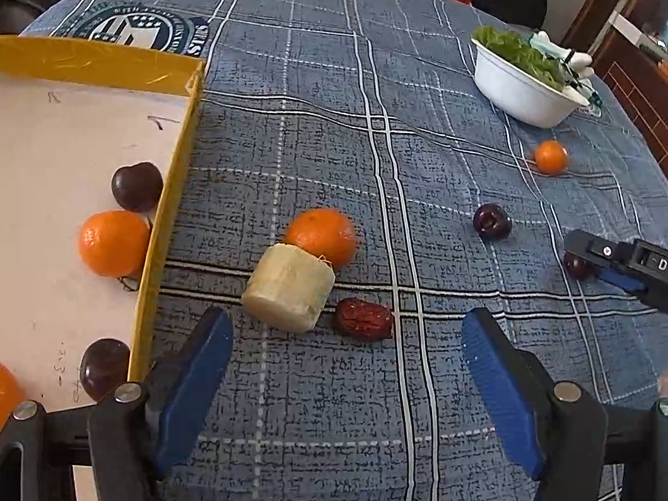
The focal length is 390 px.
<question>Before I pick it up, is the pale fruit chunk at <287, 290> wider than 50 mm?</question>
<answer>No.</answer>
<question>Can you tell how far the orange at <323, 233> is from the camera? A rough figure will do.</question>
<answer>About 19 cm.</answer>
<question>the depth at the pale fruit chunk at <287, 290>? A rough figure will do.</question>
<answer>About 17 cm.</answer>
